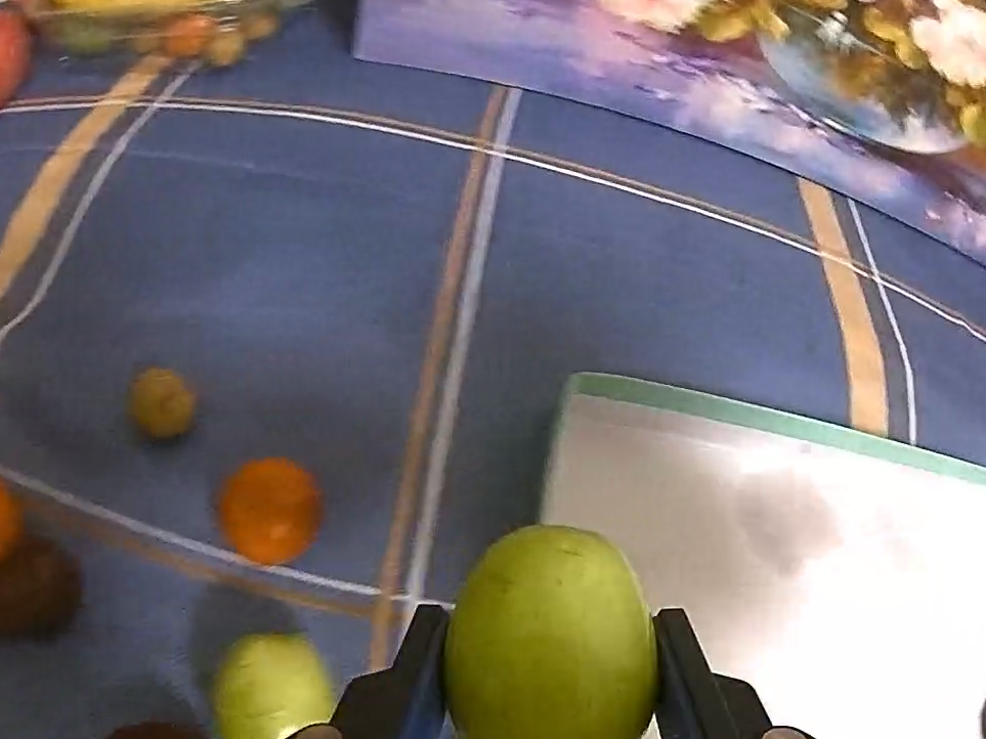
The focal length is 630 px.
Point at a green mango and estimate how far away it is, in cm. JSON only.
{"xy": [549, 658], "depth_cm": 9.7}
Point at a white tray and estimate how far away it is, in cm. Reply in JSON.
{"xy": [789, 431], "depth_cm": 25.5}
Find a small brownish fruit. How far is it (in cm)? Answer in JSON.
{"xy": [162, 401], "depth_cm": 19.6}
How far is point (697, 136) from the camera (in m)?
0.350
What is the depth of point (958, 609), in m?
0.268
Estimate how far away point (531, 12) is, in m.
0.290
